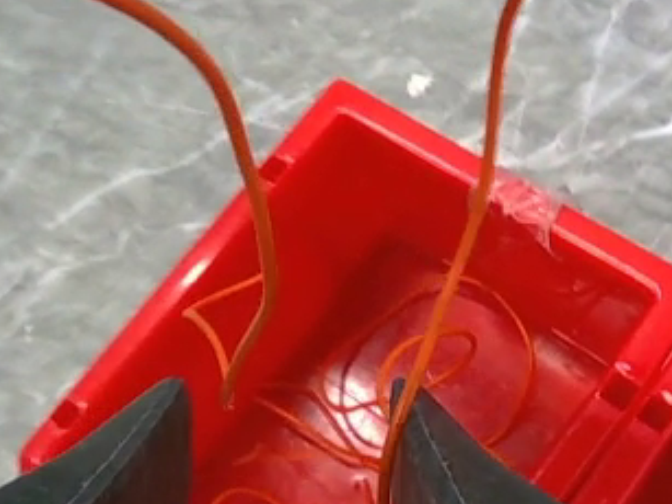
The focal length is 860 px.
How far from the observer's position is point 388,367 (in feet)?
0.966

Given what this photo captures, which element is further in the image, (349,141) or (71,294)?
(71,294)

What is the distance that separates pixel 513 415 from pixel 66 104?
9.25 inches

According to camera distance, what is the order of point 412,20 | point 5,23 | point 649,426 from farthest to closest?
point 5,23
point 412,20
point 649,426

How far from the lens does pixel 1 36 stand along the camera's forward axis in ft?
1.332

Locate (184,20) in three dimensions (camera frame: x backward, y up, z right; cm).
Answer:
(-38.4, 10.2, -6.7)

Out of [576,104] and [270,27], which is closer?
[576,104]

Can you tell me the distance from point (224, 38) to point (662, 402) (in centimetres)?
25.0

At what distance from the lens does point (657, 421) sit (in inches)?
7.71

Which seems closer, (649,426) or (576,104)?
(649,426)

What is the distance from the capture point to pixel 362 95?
251 mm

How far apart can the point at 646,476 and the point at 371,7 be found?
0.772 feet

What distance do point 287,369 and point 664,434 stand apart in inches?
5.40

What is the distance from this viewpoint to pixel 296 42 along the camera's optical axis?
364mm

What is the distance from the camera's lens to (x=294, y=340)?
294 millimetres

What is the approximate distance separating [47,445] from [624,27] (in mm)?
255

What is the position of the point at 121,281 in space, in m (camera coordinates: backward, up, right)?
(-0.336, -0.012, -0.084)

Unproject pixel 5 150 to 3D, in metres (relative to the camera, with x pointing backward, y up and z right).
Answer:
(-0.377, 0.045, -0.145)

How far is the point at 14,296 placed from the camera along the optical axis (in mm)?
344

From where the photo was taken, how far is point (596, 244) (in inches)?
8.51

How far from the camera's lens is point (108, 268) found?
340 millimetres

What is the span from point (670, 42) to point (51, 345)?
0.859 ft

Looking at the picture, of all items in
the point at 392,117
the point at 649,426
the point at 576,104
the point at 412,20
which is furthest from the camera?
the point at 412,20
